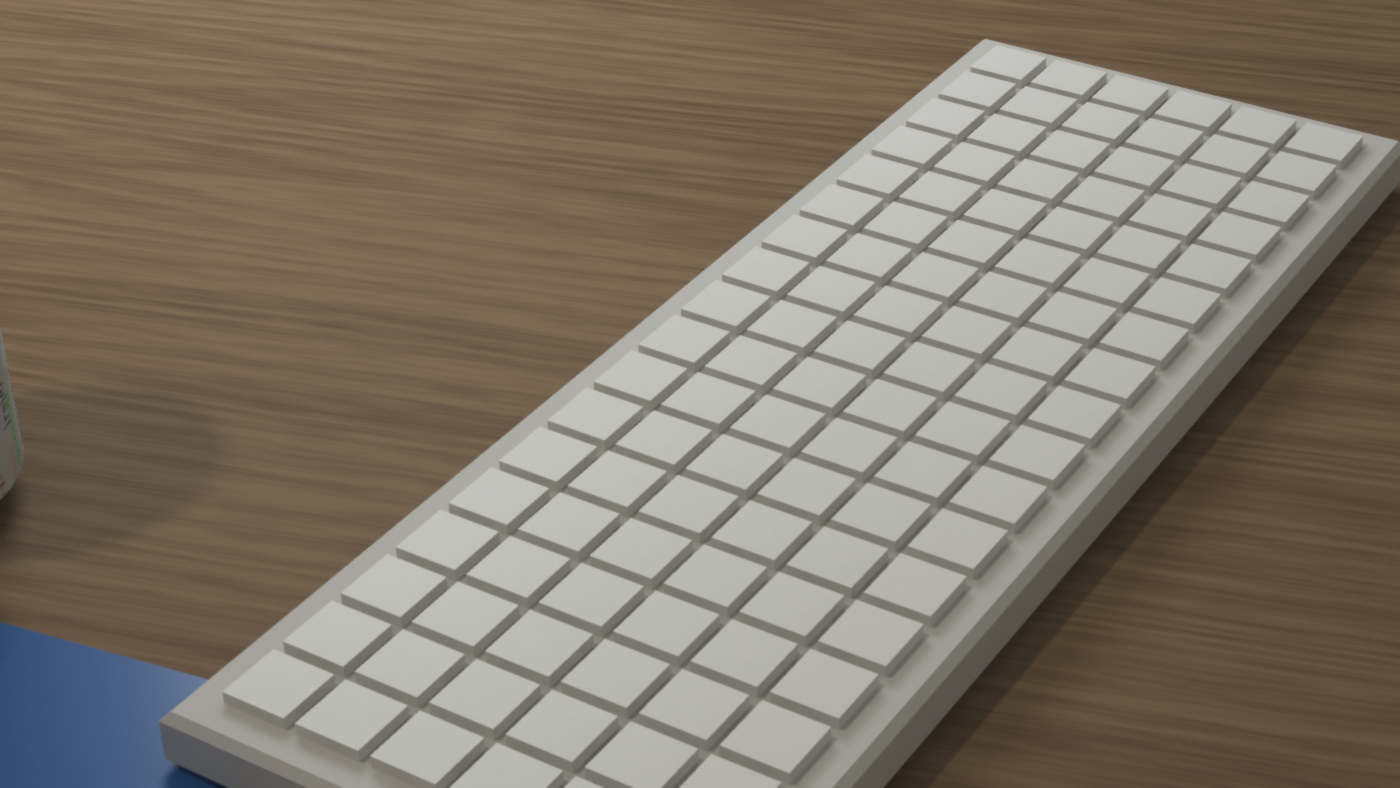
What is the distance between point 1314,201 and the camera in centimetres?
71.3

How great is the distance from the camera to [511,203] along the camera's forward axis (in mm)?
755

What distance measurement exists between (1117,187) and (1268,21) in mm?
152

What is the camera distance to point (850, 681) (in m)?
0.549

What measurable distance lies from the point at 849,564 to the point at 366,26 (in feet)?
1.107

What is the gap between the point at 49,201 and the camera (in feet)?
2.499

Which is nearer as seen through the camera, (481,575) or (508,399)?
(481,575)

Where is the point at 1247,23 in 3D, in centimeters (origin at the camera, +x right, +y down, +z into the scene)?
(16.9, -11.4, 83.8)

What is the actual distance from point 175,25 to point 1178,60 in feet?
1.020

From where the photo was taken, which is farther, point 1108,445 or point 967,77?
point 967,77

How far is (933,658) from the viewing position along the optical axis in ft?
1.835

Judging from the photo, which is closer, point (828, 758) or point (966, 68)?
point (828, 758)

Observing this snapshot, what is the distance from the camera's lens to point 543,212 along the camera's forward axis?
2.461 feet

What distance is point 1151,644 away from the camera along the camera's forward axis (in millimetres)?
587

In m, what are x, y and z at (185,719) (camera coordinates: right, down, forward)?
(-0.104, 0.066, 0.549)

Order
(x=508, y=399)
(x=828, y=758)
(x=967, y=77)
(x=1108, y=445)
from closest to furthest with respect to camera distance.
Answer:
1. (x=828, y=758)
2. (x=1108, y=445)
3. (x=508, y=399)
4. (x=967, y=77)

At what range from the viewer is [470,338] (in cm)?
69.7

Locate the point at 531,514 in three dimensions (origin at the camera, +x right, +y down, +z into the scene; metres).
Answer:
(-0.037, 0.027, 0.604)

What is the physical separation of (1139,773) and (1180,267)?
0.171 m

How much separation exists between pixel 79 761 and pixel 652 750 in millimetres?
122

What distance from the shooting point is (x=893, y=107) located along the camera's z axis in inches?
31.38

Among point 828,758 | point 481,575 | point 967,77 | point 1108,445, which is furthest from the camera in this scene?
point 967,77

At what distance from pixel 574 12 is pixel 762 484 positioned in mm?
286
